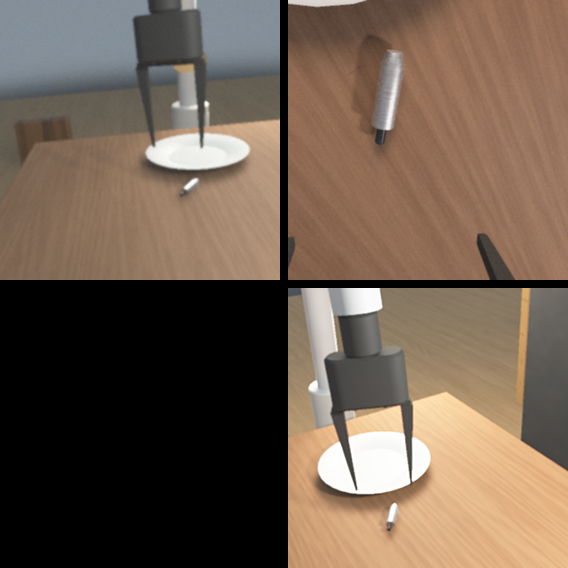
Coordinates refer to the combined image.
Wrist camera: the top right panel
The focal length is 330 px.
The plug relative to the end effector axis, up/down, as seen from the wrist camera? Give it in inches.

up 1.4

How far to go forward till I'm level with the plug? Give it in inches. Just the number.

2.5

